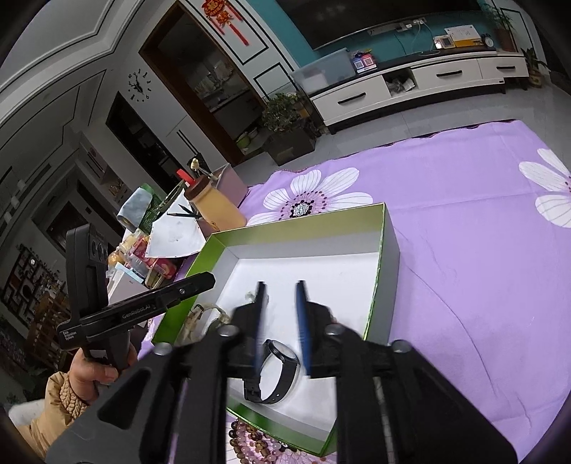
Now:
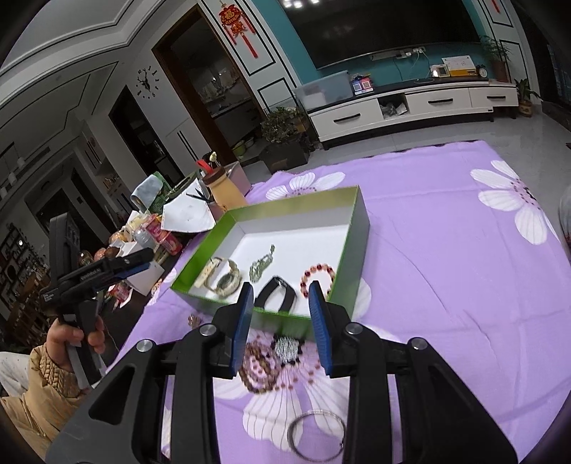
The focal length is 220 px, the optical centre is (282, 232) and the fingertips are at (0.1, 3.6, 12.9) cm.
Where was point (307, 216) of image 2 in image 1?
[312, 242]
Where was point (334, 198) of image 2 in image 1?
[350, 220]
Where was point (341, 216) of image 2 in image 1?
[359, 242]
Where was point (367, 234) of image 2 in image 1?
[397, 271]
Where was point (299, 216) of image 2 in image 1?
[303, 242]
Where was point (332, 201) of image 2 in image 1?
[347, 224]
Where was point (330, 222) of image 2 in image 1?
[345, 248]
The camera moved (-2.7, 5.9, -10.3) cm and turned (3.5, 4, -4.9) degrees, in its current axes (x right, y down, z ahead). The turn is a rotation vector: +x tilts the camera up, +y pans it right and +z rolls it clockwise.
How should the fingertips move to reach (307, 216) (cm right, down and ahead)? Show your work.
Match in image 1: (312, 242)
Lens distortion: small
Without the rotation = (312, 242) rotated by (-3.5, -4, 4.9) degrees = (295, 257)
Shift in y = 257 - 216 = 41 px
Pixels from centre = 257 - 232 = 25 px
Depth = (focal length * move down - pixels from centre * move ahead) / shift = (220 * 5.9 - 25 * (-10.3)) / 41 = (1298 - (-257.5)) / 41 = 1555.5 / 41 = 37.9 cm
Right of the camera = (x - centre x) * depth / focal length = (307 - 282) * 37.9 / 220 = 4.3 cm
Down from the camera = (y - centre y) * depth / focal length = (216 - 232) * 37.9 / 220 = -2.8 cm
From the fingertips = (right, down, depth) - fingertips = (4.3, -2.8, 37.9) - (0.1, 3.6, 12.9) = (4.2, -6.4, 25.0) cm
Is that point where the fingertips would close? no
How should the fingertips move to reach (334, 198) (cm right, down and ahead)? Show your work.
Match in image 1: (350, 220)
Lens distortion: small
Without the rotation = (350, 220) rotated by (-3.5, -4, 4.9) degrees = (334, 239)
Shift in y = 239 - 198 = 41 px
Pixels from centre = 239 - 232 = 7 px
Depth = (focal length * move down - pixels from centre * move ahead) / shift = (220 * 5.9 - 7 * (-10.3)) / 41 = (1298 - (-72.1)) / 41 = 1370.1 / 41 = 33.4 cm
Right of the camera: about 8.1 cm
Down from the camera: about -5.2 cm
From the fingertips = (right, down, depth) - fingertips = (8.1, -5.2, 33.4) - (0.1, 3.6, 12.9) = (8.0, -8.8, 20.5) cm
Is that point where the fingertips would close? no
